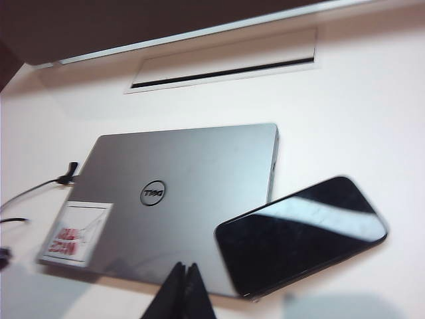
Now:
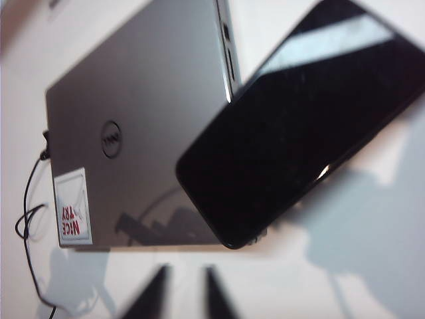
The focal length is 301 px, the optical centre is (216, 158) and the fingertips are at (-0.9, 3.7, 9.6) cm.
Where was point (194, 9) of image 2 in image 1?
[259, 145]
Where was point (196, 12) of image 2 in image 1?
[259, 147]
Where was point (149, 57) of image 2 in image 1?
[213, 157]
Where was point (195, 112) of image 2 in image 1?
[235, 202]
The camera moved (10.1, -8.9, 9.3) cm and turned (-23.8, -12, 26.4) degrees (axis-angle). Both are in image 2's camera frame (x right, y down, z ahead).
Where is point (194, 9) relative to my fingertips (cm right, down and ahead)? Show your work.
In image 1: (259, 145)
Lens distortion: small
With the camera's turn undone = (259, 145) rotated by (23.8, 12, -26.4) degrees = (290, -30)
Disparity in x = 290 − 194 = 96 px
Pixels from centre = 290 − 216 = 74 px
Depth = (focal length × move right − pixels from centre × move ahead) ÷ disparity = (301 × 10.1 − 74 × 9.3) ÷ 96 = (3040.1 − 688.2) ÷ 96 = 2351.9 ÷ 96 = 24.5 cm
Right of the camera ≈ -1.7 cm
Down from the camera ≈ -12.0 cm
Offset = (right, down, depth) − fingertips = (-1.7, -12.0, 24.5) − (-0.9, 3.7, 9.6) = (-0.8, -15.7, 14.9) cm
Is that point where the fingertips would close? no
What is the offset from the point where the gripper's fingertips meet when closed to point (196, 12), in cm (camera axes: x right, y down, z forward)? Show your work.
In image 1: (259, 147)
Lens distortion: small
With the camera's turn undone = (259, 147) rotated by (23.8, 12, -26.4) degrees = (291, -27)
Disparity in x = 291 − 196 = 95 px
Pixels from centre = 291 − 216 = 75 px
Depth = (focal length × move right − pixels from centre × move ahead) ÷ disparity = (301 × 10.1 − 75 × 9.3) ÷ 95 = (3040.1 − 697.5) ÷ 95 = 2342.6 ÷ 95 = 24.7 cm
Right of the camera = (x − centre x) × depth ÷ focal length = (196 − 216) × 24.7 ÷ 301 = -1.6 cm
Down from the camera = (y − centre y) × depth ÷ focal length = (12 − 158) × 24.7 ÷ 301 = -12.0 cm
Offset = (right, down, depth) − fingertips = (-1.6, -12.0, 24.7) − (-0.9, 3.7, 9.6) = (-0.7, -15.7, 15.1) cm
Is that point where the fingertips would close? no
